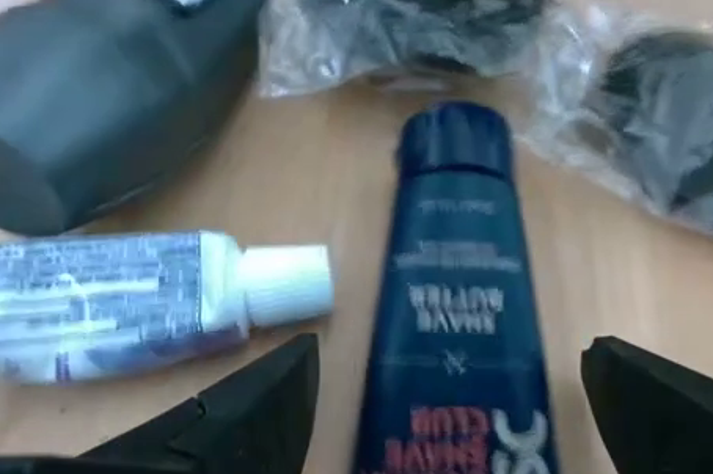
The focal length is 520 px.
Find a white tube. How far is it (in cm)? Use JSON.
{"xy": [101, 302], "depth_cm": 10.1}
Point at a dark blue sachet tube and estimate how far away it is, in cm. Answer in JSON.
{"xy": [454, 295], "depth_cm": 10.3}
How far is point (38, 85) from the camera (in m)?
0.097
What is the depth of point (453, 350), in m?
0.100
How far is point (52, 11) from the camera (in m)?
0.109
